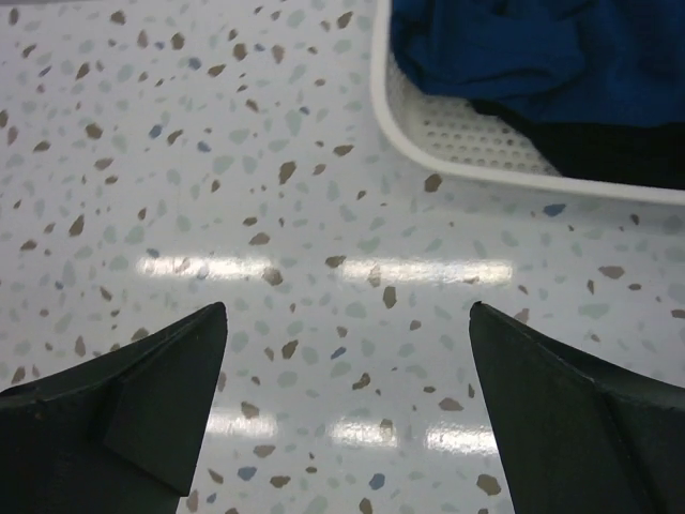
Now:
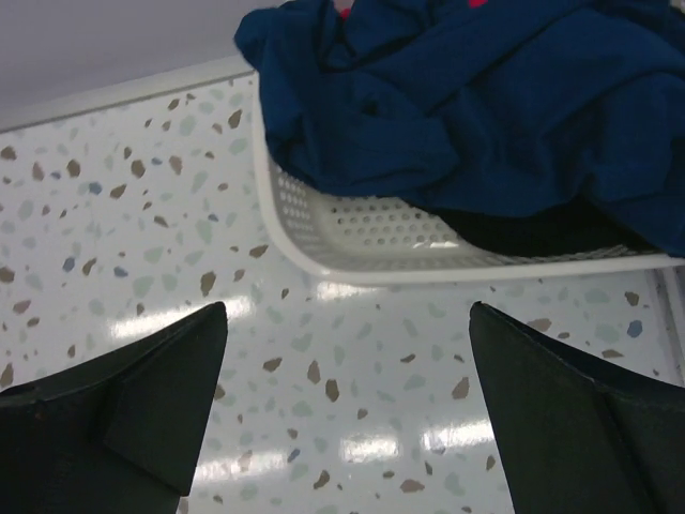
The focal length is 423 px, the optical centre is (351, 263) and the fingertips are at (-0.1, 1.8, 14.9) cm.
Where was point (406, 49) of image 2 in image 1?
out of view
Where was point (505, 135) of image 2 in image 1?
[642, 43]
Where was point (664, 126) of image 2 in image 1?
out of view
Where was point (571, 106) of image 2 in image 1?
out of view
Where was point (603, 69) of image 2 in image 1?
out of view
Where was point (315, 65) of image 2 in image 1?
out of view
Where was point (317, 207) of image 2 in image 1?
[410, 116]
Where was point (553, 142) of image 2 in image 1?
out of view
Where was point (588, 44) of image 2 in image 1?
out of view
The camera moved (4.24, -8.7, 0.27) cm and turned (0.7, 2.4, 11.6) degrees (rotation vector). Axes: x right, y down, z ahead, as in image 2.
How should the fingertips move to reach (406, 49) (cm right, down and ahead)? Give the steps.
Match in image 1: out of view, so can't triangulate
Depth by eye ≈ 29.3 cm
Right of the camera ≈ 3.9 cm
Down from the camera ≈ -15.0 cm
Offset = (right, down, depth) - fingertips = (3.9, -15.0, 29.3) - (-0.1, 1.8, 14.9) = (4.0, -16.8, 14.4) cm
Is that point where the fingertips would close? no
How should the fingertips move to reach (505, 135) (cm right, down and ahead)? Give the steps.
Match in image 1: (642, 43)
Lens distortion: small
With the camera's turn undone = (642, 43) rotated by (-0.7, -2.4, -11.6) degrees = (567, 4)
Shift in y = 4 - 135 = -131 px
Pixels from centre = 4 - 263 = -259 px
Depth = (focal length × move down - pixels from centre × move ahead) / shift = (423 × (-8.7) - (-259) × 0.27) / (-131) = (-3680.1 - (-69.93)) / (-131) = -3610.17 / (-131) = 27.6 cm
Right of the camera ≈ 10.2 cm
Down from the camera ≈ -8.4 cm
Offset = (right, down, depth) - fingertips = (10.2, -8.4, 27.6) - (-0.1, 1.8, 14.9) = (10.3, -10.2, 12.7) cm
Is that point where the fingertips would close? no
